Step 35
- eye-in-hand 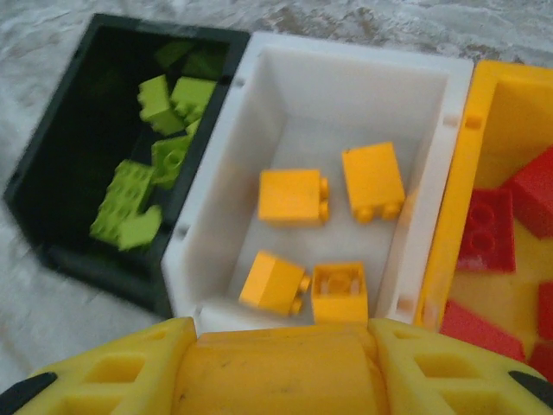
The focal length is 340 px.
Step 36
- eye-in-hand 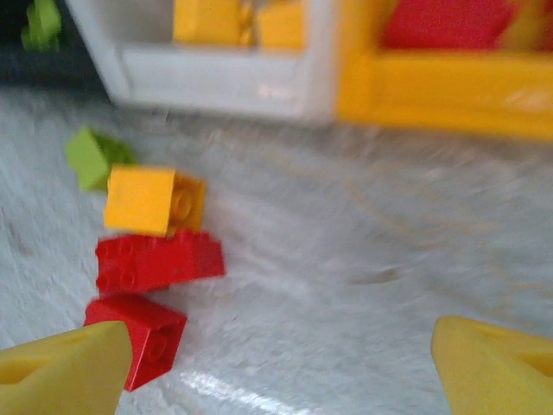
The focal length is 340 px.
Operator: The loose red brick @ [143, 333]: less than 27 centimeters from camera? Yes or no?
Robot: yes
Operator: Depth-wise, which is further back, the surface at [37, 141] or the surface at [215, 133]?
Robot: the surface at [37, 141]
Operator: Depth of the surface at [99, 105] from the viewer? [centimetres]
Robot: 22.3 centimeters
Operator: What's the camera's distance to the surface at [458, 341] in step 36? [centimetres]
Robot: 8.1 centimeters
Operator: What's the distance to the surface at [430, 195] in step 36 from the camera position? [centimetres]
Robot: 15.6 centimeters
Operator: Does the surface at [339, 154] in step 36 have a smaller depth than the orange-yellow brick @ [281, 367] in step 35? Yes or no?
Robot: no
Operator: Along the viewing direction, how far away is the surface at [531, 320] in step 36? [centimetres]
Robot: 13.8 centimeters
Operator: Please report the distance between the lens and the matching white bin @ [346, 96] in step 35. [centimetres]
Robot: 21.1 centimeters
